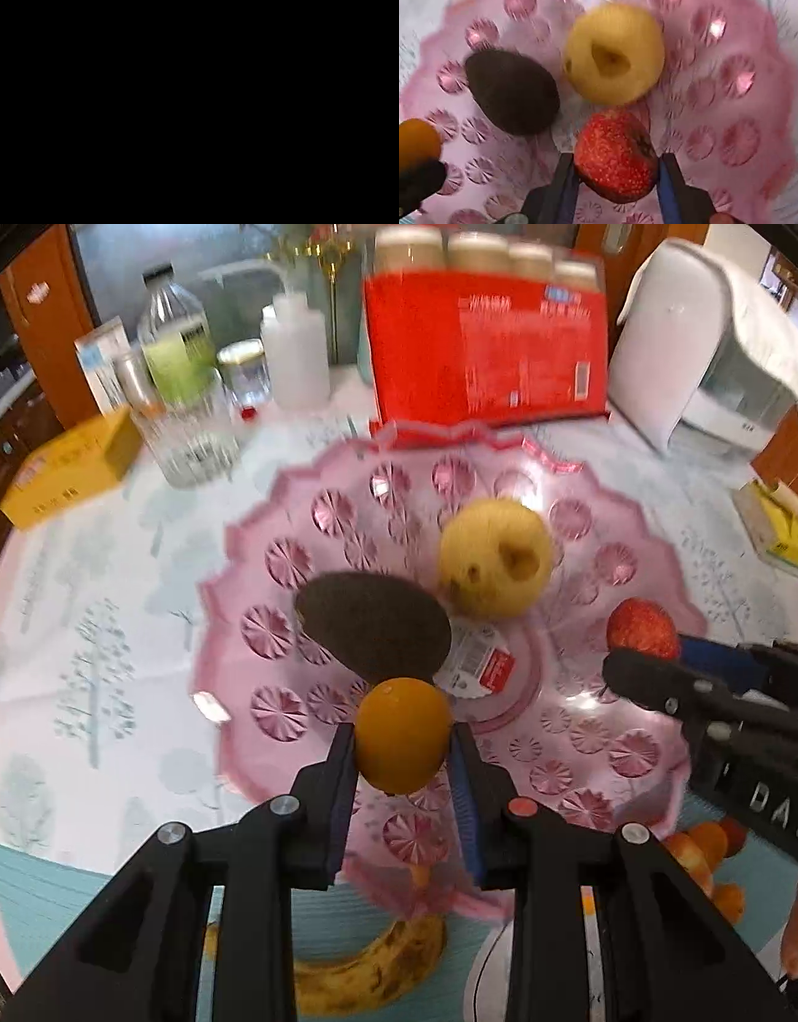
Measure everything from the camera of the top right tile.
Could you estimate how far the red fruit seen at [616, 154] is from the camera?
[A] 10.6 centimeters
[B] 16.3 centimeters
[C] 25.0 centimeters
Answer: [A]
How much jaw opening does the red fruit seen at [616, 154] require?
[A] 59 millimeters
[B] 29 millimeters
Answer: [B]
